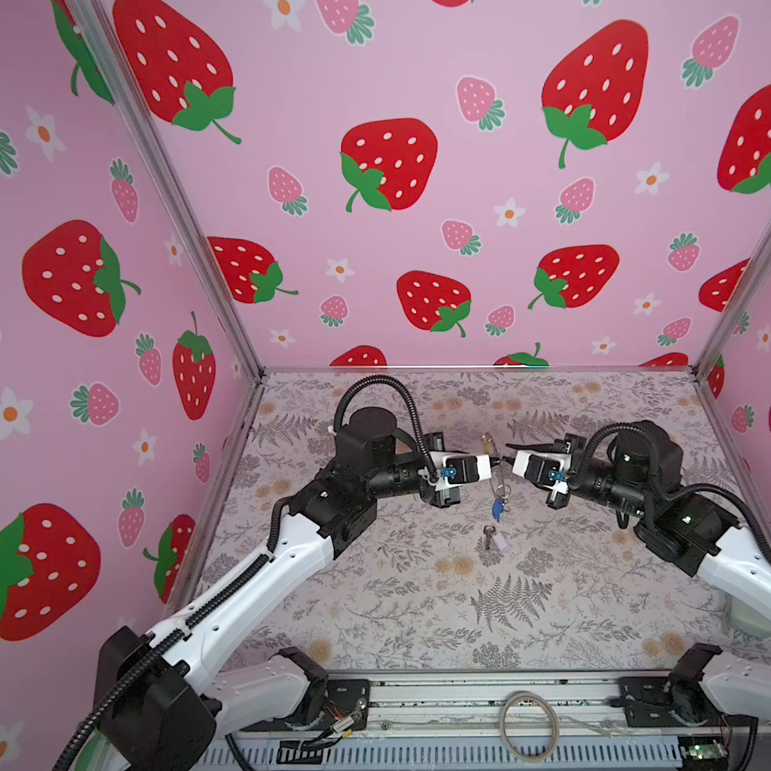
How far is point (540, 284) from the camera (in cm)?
108.7
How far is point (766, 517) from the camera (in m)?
1.02
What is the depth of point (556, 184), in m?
0.92
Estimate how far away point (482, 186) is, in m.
0.92
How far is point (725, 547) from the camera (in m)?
0.50
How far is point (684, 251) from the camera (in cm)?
102.7
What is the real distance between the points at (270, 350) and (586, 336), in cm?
82.1
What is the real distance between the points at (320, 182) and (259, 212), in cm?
14.9
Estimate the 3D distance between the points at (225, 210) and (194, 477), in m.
0.56
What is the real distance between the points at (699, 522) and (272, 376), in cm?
105.7
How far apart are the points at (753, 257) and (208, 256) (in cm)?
117.8
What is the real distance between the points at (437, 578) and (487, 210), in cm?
74.0
